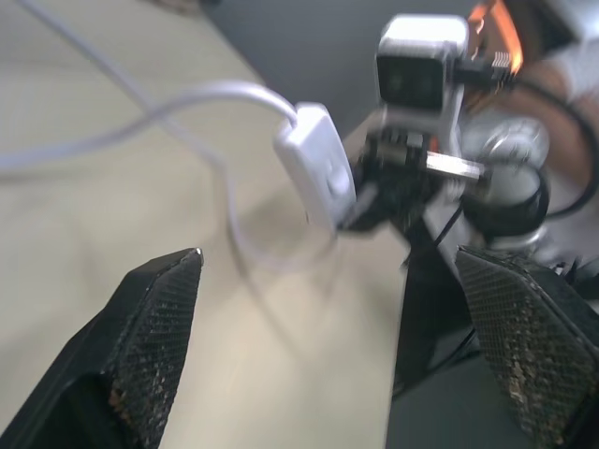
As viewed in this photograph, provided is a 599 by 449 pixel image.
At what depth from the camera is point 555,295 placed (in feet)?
0.22

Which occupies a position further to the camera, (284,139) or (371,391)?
(371,391)

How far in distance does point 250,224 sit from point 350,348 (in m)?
0.14

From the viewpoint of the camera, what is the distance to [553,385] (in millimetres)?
64

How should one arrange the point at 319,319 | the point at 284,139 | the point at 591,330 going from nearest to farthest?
the point at 591,330 < the point at 284,139 < the point at 319,319

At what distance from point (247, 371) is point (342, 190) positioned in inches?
4.89

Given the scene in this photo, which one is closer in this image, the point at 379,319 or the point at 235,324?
the point at 235,324

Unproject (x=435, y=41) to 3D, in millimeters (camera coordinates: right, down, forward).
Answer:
(72, -98, 193)

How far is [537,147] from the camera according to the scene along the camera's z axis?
300 mm

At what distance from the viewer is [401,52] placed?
19.9cm

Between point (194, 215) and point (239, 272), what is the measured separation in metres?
0.06

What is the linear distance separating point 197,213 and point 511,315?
24.3cm

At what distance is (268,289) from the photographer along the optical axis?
28.7cm

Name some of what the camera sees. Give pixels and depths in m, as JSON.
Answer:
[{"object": "switch", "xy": [317, 168], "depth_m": 0.179}]

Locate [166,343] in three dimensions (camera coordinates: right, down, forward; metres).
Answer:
(-0.027, 0.024, 0.075)

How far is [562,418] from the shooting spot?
63 millimetres

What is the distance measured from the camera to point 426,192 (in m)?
0.24

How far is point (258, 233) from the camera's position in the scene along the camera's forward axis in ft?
1.06
